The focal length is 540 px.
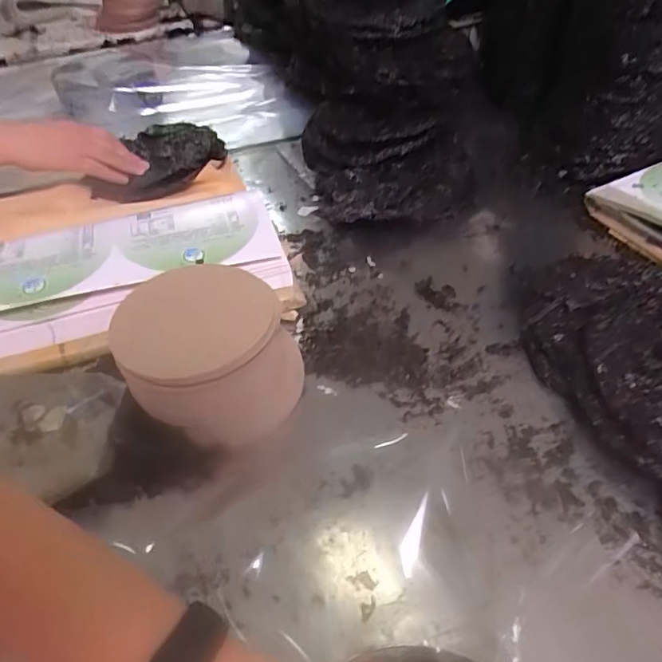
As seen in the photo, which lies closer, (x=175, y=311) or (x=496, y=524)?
(x=496, y=524)

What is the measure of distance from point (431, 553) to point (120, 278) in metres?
0.39

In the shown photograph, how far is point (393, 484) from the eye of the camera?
1.484 ft

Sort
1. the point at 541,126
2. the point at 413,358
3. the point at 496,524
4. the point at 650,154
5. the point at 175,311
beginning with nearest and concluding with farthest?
the point at 496,524
the point at 175,311
the point at 413,358
the point at 650,154
the point at 541,126

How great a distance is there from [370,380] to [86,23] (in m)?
1.19

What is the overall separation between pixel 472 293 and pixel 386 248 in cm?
13.0

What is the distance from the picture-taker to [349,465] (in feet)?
1.53

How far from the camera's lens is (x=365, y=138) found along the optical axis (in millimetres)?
712

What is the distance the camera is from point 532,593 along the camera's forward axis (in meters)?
0.38

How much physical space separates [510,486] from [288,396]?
0.20m

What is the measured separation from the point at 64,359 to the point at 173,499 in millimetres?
189

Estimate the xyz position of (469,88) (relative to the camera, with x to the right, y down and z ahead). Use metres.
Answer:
(0.190, -0.333, 0.747)

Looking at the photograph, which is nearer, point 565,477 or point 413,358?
point 565,477

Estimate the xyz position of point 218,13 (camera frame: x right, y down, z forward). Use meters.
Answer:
(-0.276, -0.780, 1.337)

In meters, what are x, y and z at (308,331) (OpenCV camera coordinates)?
(-0.024, 0.000, 0.574)

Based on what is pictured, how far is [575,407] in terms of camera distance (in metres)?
0.49

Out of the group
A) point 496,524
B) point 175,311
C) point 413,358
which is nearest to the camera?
point 496,524

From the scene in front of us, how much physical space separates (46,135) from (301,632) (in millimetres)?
681

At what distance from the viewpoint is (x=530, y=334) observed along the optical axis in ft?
1.75

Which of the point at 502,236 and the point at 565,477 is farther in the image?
the point at 502,236

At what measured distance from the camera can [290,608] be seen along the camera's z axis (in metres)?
0.39

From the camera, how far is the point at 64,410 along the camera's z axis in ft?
1.56

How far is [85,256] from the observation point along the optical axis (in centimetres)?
57.3
